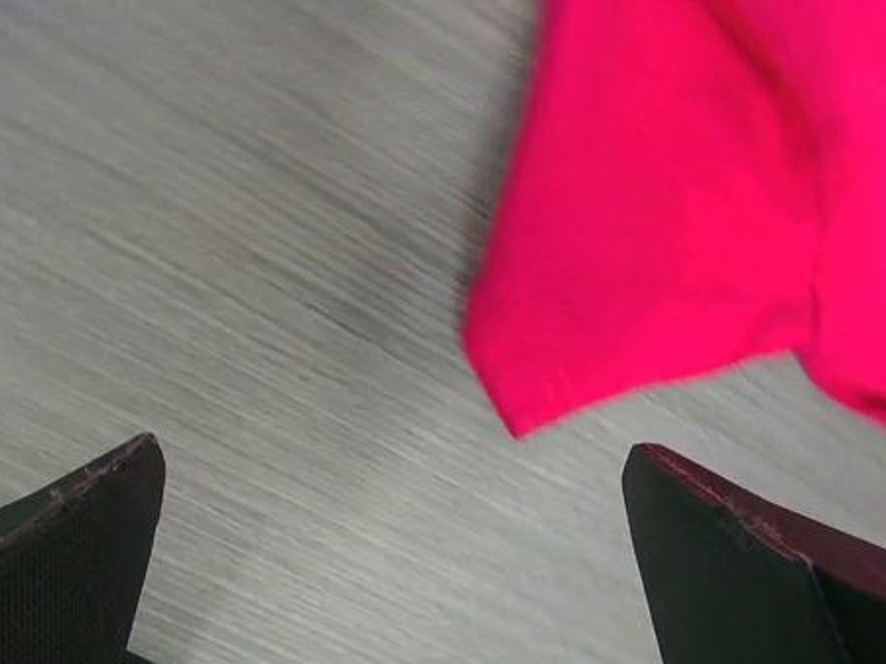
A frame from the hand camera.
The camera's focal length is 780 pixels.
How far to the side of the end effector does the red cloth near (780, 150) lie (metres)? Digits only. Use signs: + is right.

+0.109

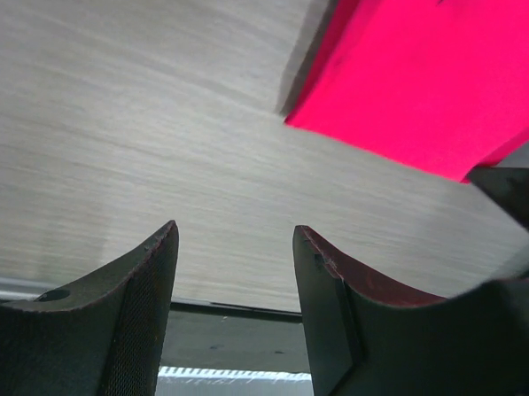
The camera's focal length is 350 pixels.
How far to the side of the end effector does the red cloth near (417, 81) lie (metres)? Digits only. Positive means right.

+0.134

